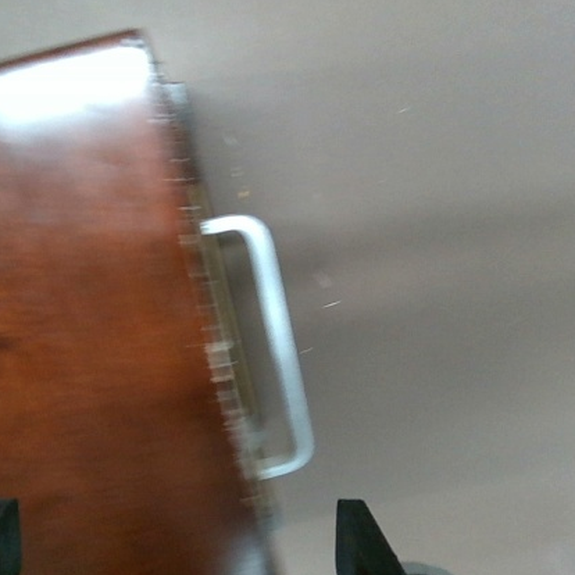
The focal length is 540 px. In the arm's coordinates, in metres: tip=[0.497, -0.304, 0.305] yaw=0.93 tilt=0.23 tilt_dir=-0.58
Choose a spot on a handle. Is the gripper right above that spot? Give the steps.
Handle: at (253, 229)
Spot straight below the gripper: (187, 371)
Gap right in the image ≈ 0.038 m
Gap up in the image ≈ 0.056 m
Image right, in the arm's axes = (cos(yaw), sin(yaw)) = (cos(0.93), sin(0.93)) = (0.598, 0.802)
Image up, in the arm's axes = (-sin(yaw), cos(yaw)) = (-0.802, 0.598)
Move = gap right · image right + gap up · image up = 0.038 · (0.598, 0.802) + 0.056 · (-0.802, 0.598) = (-0.022, 0.064) m
New position = tip + move = (0.497, -0.304) + (-0.022, 0.064) = (0.475, -0.240) m
Length of the move = √((-0.022)² + 0.064²) = 0.068 m
Lined up (within 0.02 m)? 0.068 ≥ 0.02, so no
